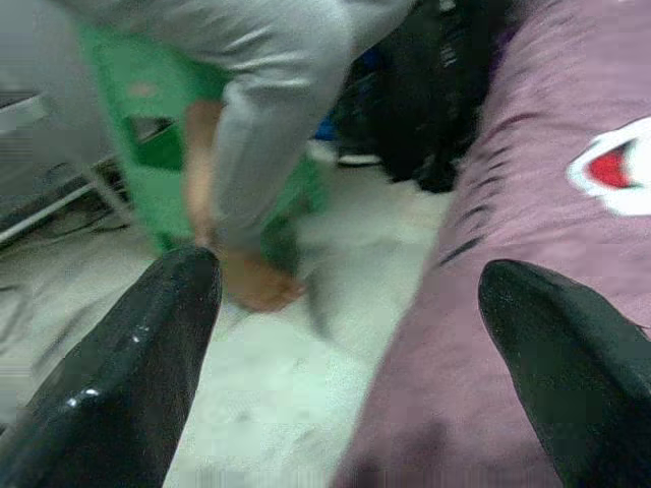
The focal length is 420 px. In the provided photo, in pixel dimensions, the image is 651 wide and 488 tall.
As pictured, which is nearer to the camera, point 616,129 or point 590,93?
point 616,129

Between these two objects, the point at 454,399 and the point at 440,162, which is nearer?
the point at 454,399

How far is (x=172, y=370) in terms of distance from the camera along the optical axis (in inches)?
2.84

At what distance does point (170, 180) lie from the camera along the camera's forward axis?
0.875 m

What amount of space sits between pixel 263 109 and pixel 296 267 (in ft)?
1.610

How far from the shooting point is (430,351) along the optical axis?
0.658 feet

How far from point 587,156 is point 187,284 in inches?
12.45

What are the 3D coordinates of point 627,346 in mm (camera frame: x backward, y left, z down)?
(-63, -45, 15)

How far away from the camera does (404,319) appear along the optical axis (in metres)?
0.261

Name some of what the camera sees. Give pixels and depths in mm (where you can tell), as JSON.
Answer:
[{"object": "purple cloth", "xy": [528, 234], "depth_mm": 234}, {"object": "green stool", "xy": [163, 151]}]

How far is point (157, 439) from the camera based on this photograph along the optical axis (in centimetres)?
6.8

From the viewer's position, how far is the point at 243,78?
50.5cm

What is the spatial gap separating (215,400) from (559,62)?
2.388 feet

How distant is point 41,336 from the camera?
99.3cm

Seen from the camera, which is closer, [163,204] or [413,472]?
[413,472]

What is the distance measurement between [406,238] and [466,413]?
0.809 metres

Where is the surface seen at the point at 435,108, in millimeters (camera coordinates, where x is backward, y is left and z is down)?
(-974, -249, -321)

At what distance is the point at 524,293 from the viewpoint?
0.278ft
